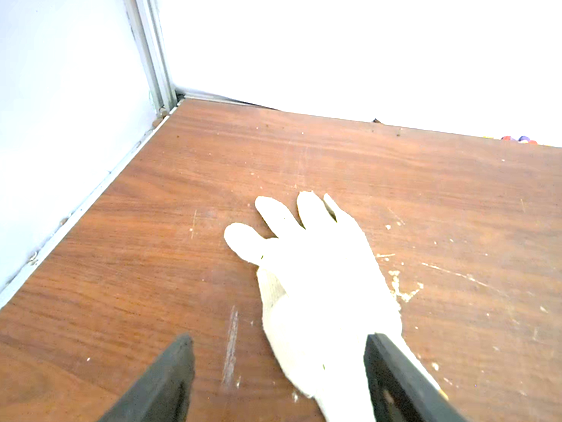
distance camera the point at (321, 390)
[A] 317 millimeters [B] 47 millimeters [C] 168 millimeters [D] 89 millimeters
[C] 168 millimeters
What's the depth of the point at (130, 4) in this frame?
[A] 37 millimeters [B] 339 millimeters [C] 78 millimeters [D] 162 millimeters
[B] 339 millimeters
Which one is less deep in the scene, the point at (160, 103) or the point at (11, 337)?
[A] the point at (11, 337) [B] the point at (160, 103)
[A] the point at (11, 337)
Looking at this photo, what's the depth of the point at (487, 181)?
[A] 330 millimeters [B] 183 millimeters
[A] 330 millimeters
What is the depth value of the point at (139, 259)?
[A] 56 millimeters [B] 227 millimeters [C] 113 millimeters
[B] 227 millimeters
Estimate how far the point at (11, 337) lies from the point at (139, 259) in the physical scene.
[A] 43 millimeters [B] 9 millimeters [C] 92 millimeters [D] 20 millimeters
[C] 92 millimeters
